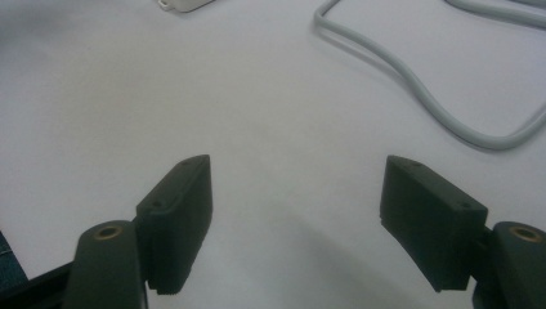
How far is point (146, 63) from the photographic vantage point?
0.835 ft

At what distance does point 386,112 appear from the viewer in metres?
0.196

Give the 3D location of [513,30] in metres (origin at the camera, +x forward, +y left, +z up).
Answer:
(0.229, -0.199, 0.103)

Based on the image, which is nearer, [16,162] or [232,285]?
[232,285]

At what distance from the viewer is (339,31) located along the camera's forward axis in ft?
0.810

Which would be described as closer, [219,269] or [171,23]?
[219,269]

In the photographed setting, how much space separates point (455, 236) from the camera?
2.73 inches

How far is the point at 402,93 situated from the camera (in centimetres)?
20.5

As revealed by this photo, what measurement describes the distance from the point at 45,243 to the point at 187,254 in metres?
0.148

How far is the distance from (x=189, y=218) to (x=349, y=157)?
0.414 feet

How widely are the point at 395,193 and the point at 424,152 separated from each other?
10.2cm

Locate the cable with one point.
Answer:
(412,83)

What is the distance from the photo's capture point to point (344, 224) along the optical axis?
0.157 metres

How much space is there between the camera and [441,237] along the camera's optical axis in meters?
0.073

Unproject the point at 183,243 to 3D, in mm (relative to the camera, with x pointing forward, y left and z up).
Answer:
(73, 23, -23)

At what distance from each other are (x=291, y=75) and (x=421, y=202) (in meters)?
0.169

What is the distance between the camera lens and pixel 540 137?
0.572ft
